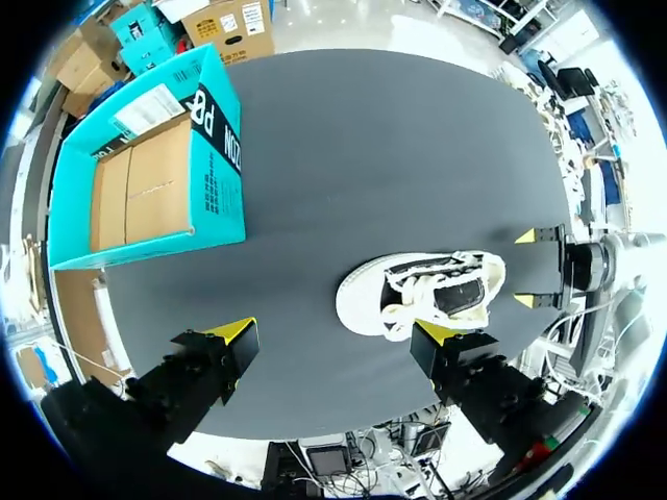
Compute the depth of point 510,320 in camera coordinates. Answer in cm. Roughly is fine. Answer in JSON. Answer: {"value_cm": 33}
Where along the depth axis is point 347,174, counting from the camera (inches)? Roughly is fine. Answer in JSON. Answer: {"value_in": 12}
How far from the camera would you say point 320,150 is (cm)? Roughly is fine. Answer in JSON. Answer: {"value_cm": 29}
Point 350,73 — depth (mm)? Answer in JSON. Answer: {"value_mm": 305}
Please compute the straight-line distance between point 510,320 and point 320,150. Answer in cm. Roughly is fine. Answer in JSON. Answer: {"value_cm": 48}
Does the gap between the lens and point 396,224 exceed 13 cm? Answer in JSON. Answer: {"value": true}
